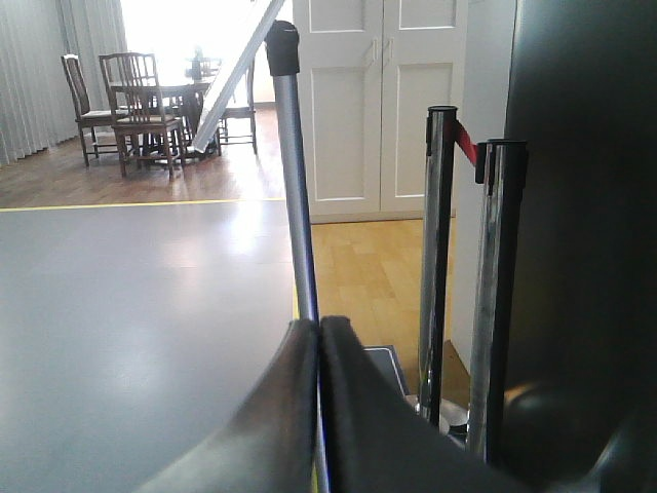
the dark panel at (585, 205) distance to camera - 0.83 m
pixel (196, 290) observed depth - 2.23 m
which farther pixel (49, 368) or the grey floor at (132, 308) - the grey floor at (132, 308)
how much farther pixel (383, 46) is than pixel (238, 329) - 0.42 m
distance from the dark panel at (585, 205) to the grey floor at (132, 308) - 1.77 m
pixel (358, 119) depth estimate - 2.49 m
depth to pixel (370, 167) - 2.55 m
